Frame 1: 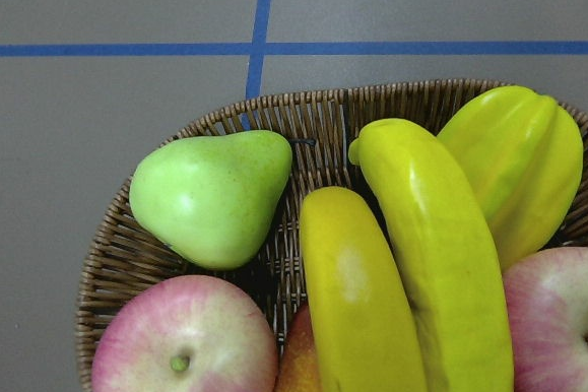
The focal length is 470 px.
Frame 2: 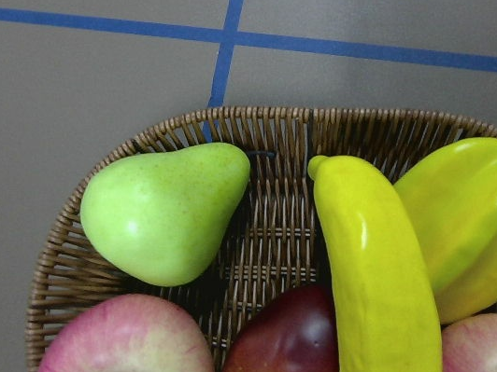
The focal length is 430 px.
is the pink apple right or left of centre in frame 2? left
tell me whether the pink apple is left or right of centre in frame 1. left
